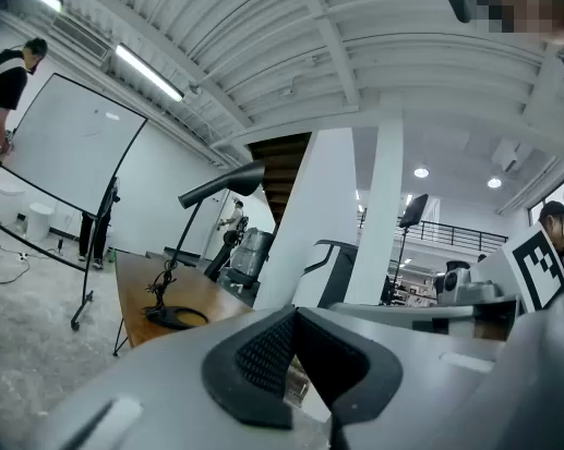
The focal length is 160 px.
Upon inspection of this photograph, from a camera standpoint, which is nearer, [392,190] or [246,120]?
[392,190]

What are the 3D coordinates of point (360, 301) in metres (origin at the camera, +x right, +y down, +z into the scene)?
(0.491, 0.485, 0.912)

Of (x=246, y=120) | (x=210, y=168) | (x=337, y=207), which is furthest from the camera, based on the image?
(x=210, y=168)

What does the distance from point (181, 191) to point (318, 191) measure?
9.802 ft

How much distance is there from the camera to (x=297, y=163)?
2704 mm

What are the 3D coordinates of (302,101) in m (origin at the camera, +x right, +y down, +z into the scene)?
(0.249, -1.620, 1.854)

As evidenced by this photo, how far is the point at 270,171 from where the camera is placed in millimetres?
3182

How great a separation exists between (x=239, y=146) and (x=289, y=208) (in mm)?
1909

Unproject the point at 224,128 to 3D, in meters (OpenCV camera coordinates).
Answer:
(-1.114, -1.839, 2.805)

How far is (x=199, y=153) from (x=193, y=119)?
0.83m

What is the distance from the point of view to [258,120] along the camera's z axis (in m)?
2.42

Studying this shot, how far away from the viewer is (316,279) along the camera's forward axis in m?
1.60

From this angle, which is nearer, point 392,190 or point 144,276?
point 144,276

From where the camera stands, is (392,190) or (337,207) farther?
(337,207)

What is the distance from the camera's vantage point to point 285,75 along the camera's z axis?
5.006 feet

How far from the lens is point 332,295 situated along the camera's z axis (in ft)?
4.67

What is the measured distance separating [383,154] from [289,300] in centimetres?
186.5

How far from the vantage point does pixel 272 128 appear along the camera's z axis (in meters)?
2.15

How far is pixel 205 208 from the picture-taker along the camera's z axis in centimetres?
387.0

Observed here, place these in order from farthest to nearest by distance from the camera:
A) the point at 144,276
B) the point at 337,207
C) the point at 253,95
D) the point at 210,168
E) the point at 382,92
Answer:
1. the point at 210,168
2. the point at 337,207
3. the point at 253,95
4. the point at 382,92
5. the point at 144,276

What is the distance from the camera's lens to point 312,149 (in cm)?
186.5

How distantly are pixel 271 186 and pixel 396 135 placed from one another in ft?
8.26

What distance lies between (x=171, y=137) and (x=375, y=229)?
4.01m
